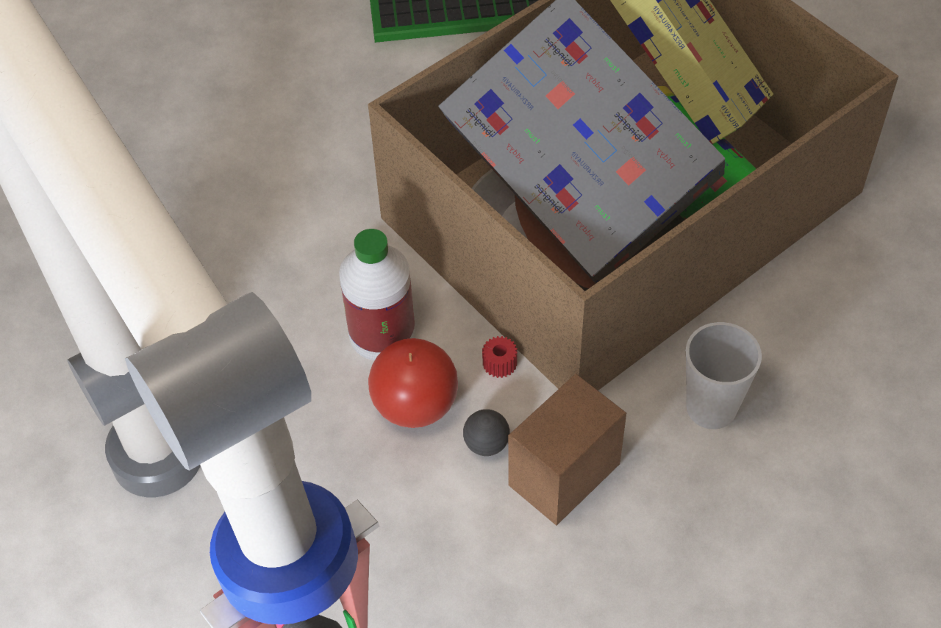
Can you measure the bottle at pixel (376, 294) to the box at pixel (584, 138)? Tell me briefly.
0.23 meters or so.

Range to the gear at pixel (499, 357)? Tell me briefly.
The depth is 1.35 meters.

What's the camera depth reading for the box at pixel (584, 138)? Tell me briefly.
Looks like 1.29 meters.

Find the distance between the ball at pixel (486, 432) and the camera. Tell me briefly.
The depth is 1.28 meters.

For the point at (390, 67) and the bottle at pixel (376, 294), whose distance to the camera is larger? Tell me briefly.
the point at (390, 67)

